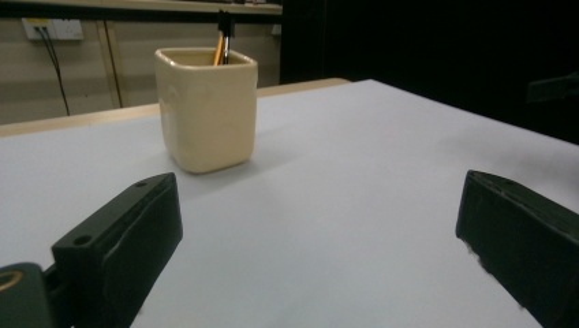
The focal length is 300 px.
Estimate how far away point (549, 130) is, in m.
0.829
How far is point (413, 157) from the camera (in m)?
0.388
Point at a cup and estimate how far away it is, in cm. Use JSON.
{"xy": [205, 92], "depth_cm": 25.8}
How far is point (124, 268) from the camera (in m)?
0.063
